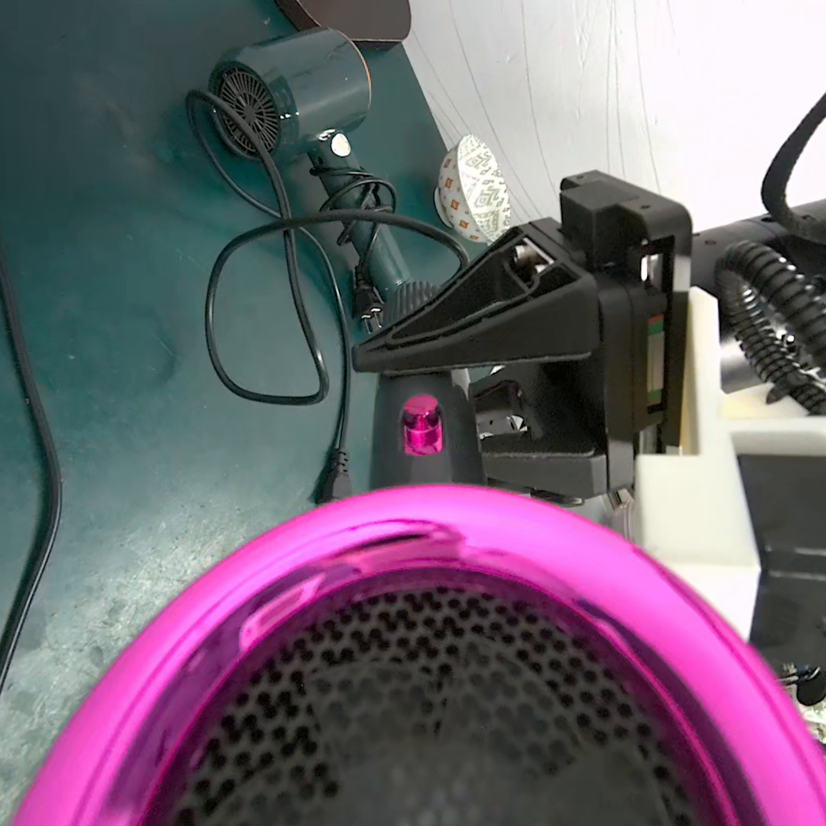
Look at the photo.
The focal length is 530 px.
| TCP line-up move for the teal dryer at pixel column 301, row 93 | Left 9.4 cm, then up 8.9 cm |
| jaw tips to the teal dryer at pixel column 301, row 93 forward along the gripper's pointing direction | 34.6 cm |
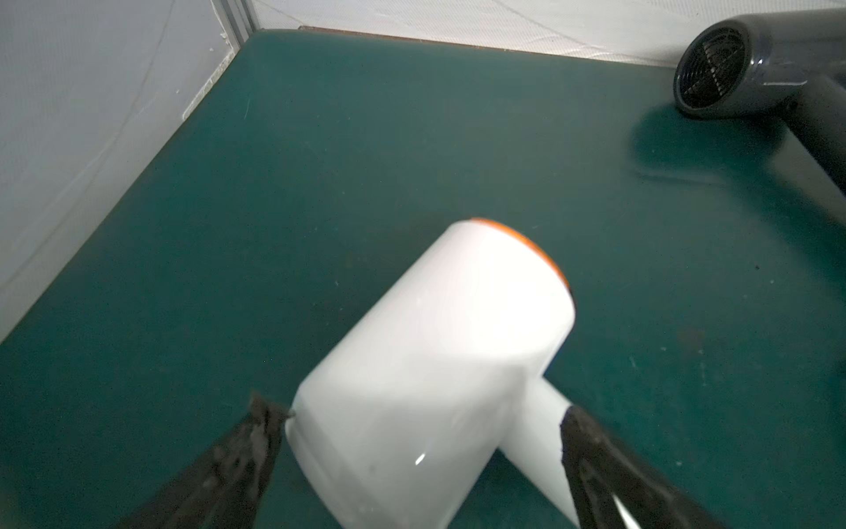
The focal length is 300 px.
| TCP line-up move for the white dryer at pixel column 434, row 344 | Right 0.6 cm, then up 1.7 cm |
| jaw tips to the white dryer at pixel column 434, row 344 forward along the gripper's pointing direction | 1.5 cm |
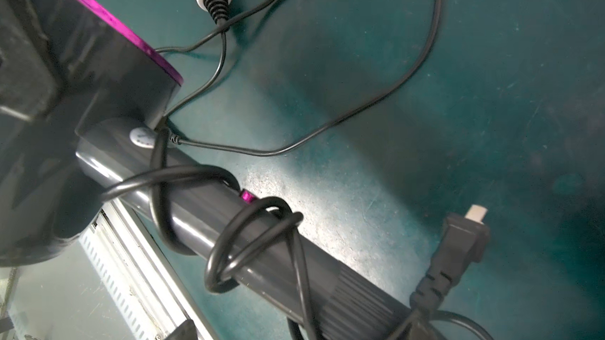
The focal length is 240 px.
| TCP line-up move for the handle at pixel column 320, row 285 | Right 0.8 cm, then up 1.0 cm |
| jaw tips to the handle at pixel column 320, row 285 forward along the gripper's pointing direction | 1.4 cm |
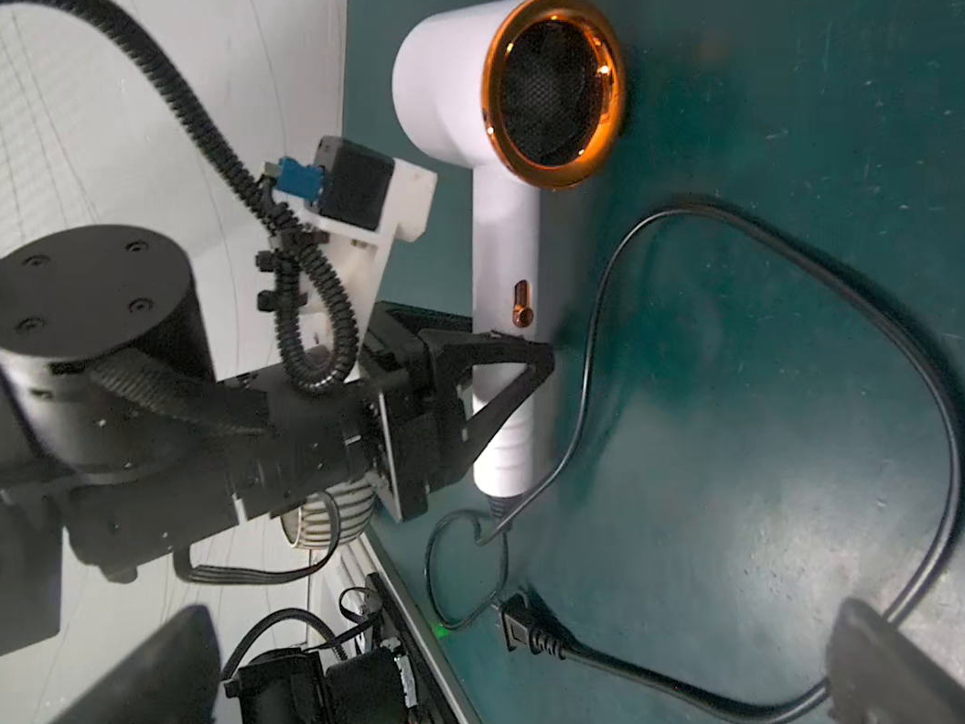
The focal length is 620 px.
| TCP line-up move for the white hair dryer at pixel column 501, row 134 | Left 0.8 cm, then up 3.0 cm |
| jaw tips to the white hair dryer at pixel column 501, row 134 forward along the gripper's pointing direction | 18.0 cm |
